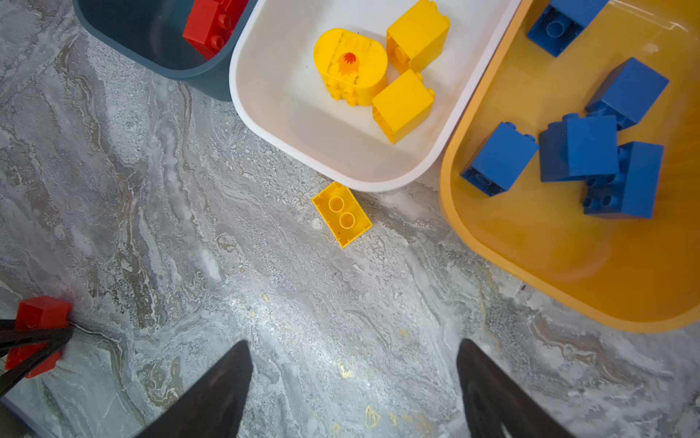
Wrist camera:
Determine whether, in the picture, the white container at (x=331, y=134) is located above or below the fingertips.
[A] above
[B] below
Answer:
A
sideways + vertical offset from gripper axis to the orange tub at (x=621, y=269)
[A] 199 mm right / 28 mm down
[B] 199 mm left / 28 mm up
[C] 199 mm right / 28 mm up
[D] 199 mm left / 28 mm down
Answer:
A
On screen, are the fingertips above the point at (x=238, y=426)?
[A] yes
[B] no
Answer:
A
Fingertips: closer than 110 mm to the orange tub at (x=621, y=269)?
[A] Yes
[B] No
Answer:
B
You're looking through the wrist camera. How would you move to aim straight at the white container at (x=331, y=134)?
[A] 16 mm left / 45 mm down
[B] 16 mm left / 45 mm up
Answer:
B
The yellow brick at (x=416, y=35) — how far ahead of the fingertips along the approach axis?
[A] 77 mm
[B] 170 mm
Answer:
B
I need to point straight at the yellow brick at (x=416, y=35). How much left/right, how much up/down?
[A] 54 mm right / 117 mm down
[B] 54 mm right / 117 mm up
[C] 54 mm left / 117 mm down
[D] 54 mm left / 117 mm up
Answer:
B
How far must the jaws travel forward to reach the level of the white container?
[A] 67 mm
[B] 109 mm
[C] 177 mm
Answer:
C
